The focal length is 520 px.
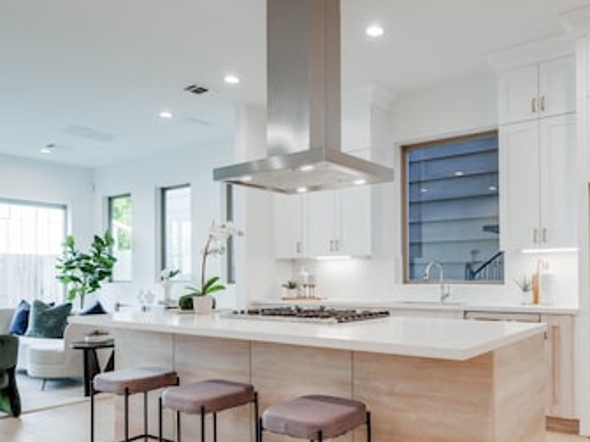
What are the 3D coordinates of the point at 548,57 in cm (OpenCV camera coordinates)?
(198, -127, 393)

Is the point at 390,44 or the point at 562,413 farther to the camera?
the point at 390,44

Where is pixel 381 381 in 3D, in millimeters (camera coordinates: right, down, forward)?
(394, 722, 2245)

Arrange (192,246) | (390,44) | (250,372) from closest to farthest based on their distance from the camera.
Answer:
(250,372), (390,44), (192,246)

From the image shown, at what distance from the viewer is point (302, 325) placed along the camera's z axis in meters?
2.52

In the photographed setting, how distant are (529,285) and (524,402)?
207 centimetres

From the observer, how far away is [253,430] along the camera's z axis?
2839mm

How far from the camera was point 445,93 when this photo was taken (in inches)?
192

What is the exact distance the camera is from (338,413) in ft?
6.67

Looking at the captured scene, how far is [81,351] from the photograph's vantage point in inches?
225

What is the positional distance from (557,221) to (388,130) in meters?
2.00

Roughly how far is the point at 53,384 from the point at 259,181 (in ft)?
13.2

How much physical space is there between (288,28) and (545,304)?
2.76 m

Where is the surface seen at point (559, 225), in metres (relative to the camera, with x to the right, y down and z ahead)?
(2.06, 0.03, 3.80)

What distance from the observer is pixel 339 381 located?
2.41m

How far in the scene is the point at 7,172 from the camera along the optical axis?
833 centimetres

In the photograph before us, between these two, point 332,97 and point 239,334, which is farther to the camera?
point 332,97

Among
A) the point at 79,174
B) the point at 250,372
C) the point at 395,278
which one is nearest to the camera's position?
the point at 250,372

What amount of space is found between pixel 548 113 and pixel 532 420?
256cm

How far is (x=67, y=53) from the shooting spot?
184 inches

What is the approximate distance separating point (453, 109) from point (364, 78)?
875mm

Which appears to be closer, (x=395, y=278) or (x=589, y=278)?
(x=589, y=278)

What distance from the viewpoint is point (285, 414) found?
2.04 metres
